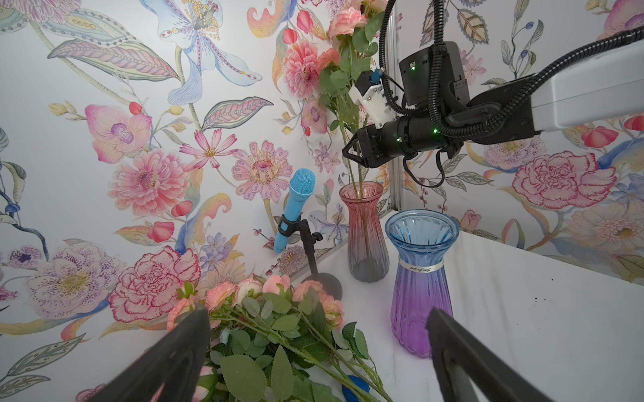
Q: If the pink vase at pixel (366, 230) were perfectly sharp in this shot, would any blur on the blue-and-purple vase at pixel (418, 278) come from it being in front of the focus or behind the focus?
A: In front of the focus
Q: With depth measured from the camera, does `depth(the pink vase at pixel (366, 230)) > depth(the blue-and-purple vase at pixel (418, 278))` hold?
A: Yes
